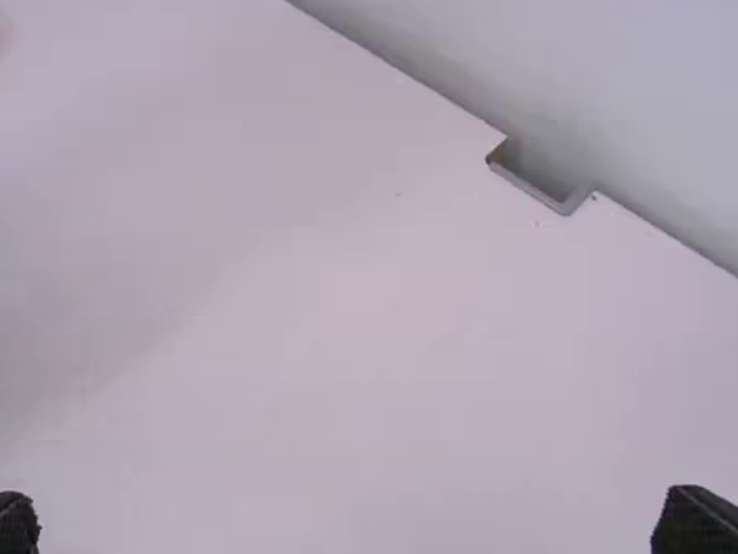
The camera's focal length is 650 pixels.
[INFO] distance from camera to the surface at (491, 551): 0.29 meters.
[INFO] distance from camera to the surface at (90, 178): 0.40 meters.
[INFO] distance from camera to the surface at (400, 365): 0.34 meters.
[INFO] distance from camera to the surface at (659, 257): 0.38 meters.
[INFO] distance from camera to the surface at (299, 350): 0.34 meters.
